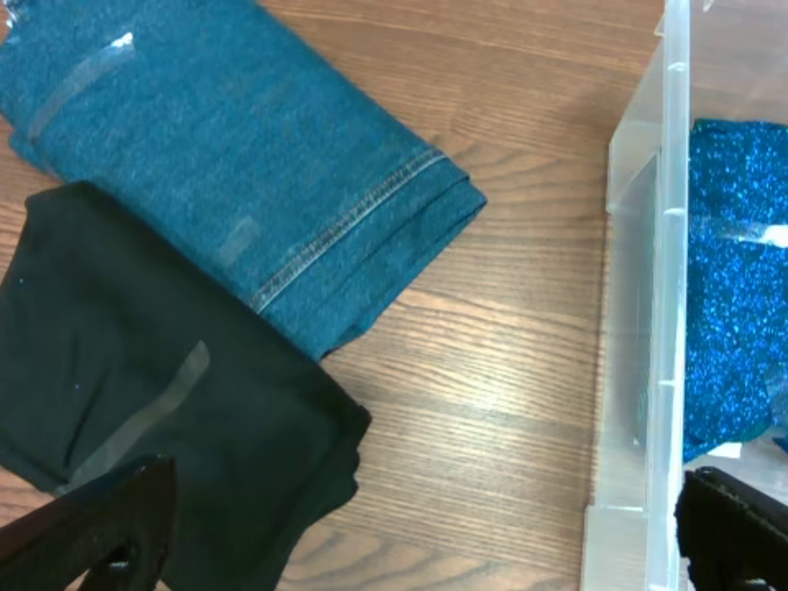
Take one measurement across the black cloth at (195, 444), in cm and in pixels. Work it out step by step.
Real span ≈ 22.6 cm
Opposite edges: (0, 286), (303, 531)
Span in the image = sqrt((303 - 0)^2 + (531 - 286)^2) = 390 px
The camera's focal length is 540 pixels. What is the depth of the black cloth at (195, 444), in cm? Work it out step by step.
Depth = focal length * real span / span in the image = 540 * 22.6 / 390 = 31.3 cm
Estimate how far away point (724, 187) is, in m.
0.335
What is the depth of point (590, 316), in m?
0.370
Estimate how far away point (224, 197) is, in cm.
32.4
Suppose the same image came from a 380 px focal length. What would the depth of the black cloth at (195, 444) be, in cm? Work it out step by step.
Depth = focal length * real span / span in the image = 380 * 22.6 / 390 = 22.0 cm
